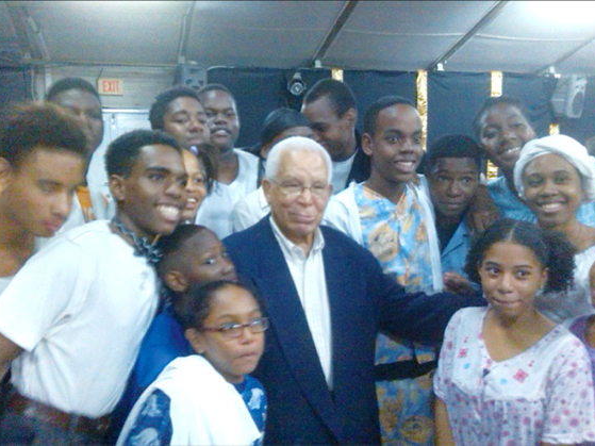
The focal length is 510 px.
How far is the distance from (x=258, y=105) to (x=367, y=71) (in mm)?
540

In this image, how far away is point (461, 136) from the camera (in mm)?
1438

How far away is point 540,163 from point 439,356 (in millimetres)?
457

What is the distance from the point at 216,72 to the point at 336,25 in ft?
1.81

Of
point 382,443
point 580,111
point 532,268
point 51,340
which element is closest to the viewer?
point 51,340

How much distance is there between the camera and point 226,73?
2.00 metres

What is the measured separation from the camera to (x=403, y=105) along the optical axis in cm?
130

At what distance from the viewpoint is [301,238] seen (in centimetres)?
105

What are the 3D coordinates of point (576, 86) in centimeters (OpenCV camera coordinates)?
(117, -57, 216)

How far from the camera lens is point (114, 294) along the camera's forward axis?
81 centimetres

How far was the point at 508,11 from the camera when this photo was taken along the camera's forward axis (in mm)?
1463

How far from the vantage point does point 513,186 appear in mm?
1359

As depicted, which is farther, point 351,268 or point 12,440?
point 351,268

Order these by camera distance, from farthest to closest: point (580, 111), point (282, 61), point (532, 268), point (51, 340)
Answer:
point (580, 111)
point (282, 61)
point (532, 268)
point (51, 340)

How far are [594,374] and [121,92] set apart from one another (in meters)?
1.28

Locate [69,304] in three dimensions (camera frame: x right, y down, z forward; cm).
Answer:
(-34, 12, 78)

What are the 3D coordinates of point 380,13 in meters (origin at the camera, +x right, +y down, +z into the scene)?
(0.23, -0.59, 1.45)

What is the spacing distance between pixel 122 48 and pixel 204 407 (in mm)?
1035

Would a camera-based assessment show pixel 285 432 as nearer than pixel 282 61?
Yes

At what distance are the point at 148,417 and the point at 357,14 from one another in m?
1.17

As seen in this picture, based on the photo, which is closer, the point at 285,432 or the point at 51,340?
the point at 51,340

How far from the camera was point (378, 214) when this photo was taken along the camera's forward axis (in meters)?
1.25

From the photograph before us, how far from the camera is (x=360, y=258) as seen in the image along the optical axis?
3.61 ft
